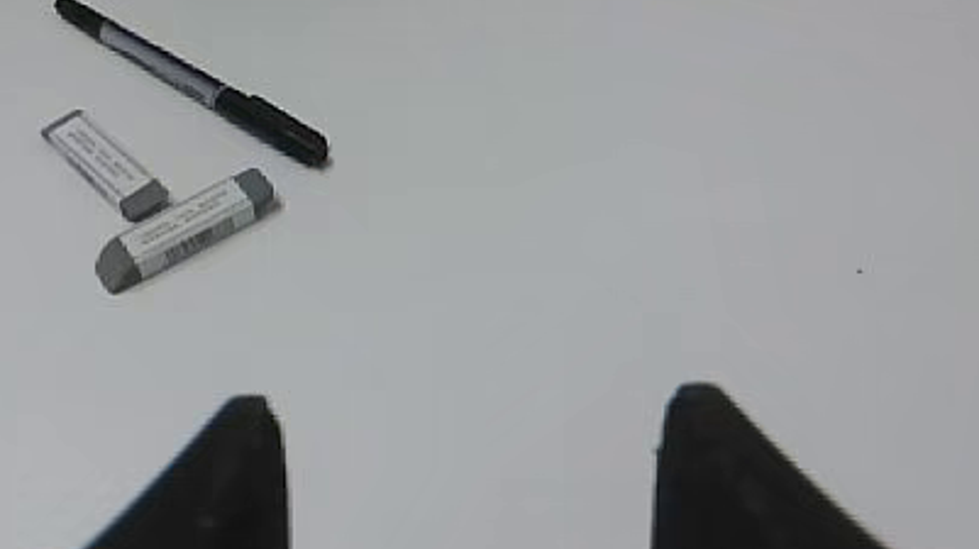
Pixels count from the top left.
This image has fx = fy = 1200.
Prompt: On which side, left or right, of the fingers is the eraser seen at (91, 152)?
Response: Left

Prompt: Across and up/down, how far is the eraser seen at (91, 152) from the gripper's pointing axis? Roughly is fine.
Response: 13 centimeters to the left / 8 centimeters down

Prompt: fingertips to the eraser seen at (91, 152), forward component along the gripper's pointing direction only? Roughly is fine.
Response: 31 centimeters

